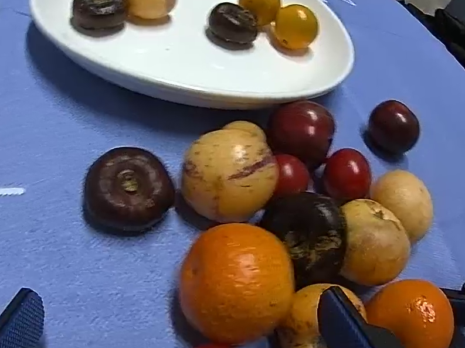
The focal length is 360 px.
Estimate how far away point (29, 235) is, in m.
0.158
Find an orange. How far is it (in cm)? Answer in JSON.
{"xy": [236, 282], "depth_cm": 12.0}
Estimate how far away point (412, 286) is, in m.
0.133
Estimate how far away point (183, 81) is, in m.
0.228
